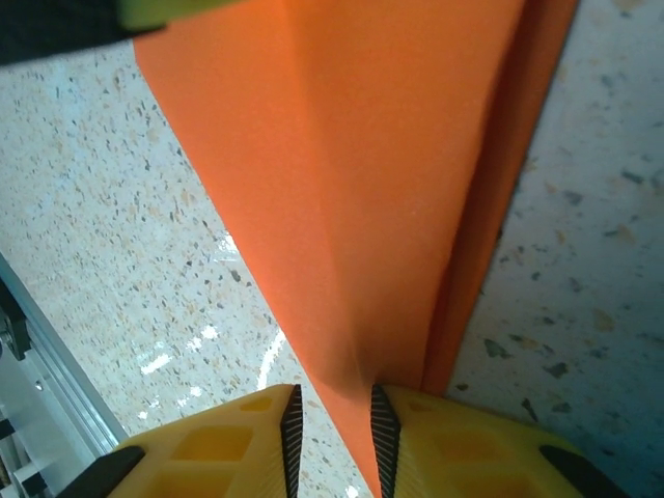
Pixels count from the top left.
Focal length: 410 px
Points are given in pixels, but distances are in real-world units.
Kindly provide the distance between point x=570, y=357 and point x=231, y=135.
3.1 inches

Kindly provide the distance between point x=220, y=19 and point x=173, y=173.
1.9 inches

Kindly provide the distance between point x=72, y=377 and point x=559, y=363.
12.9 inches

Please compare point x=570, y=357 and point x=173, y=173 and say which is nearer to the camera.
Point x=570, y=357

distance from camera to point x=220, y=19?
3.2 inches

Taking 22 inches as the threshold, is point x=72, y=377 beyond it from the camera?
No

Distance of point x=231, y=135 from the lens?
3.6 inches

